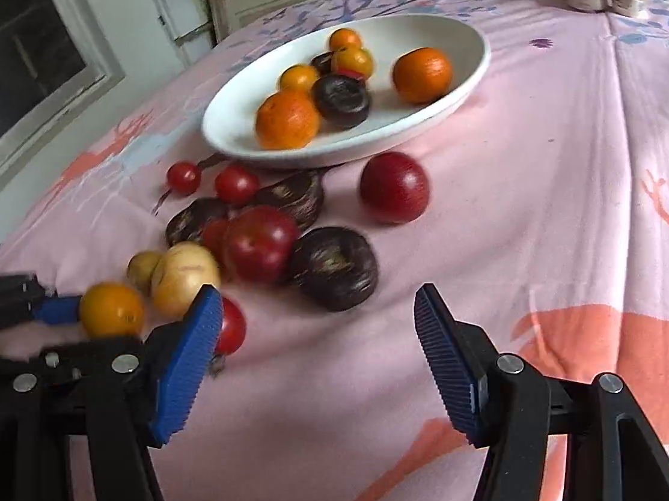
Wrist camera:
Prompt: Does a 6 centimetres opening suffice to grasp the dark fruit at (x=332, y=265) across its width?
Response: Yes

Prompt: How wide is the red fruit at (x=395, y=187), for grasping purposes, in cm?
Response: 3.7 centimetres

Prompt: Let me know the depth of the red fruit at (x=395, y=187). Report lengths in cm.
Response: 18.2 centimetres

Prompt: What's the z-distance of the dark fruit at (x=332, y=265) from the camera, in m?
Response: 0.165 metres

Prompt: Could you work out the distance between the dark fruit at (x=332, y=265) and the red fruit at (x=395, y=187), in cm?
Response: 5.1 centimetres

